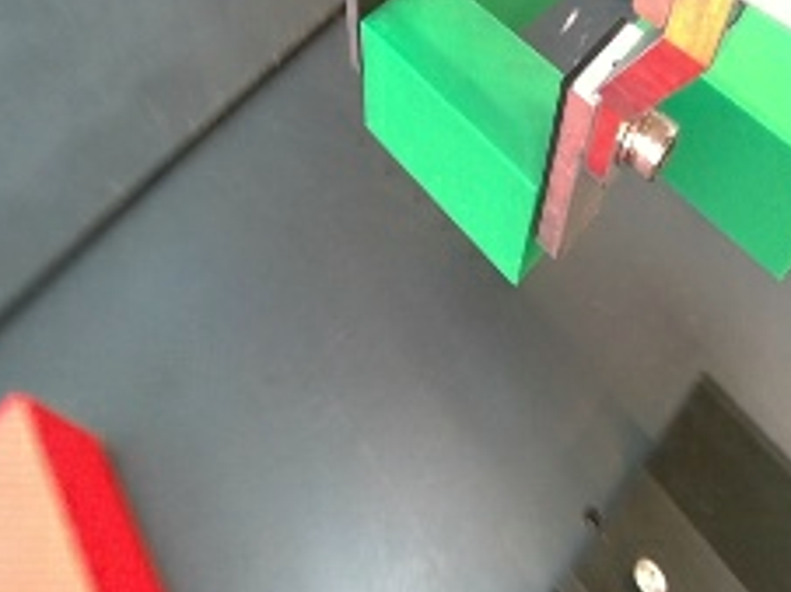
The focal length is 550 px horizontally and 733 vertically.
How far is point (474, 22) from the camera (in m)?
0.157
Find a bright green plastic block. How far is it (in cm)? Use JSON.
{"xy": [453, 85], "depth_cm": 14.5}
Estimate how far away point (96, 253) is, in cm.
31.7
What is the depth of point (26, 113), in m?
0.296
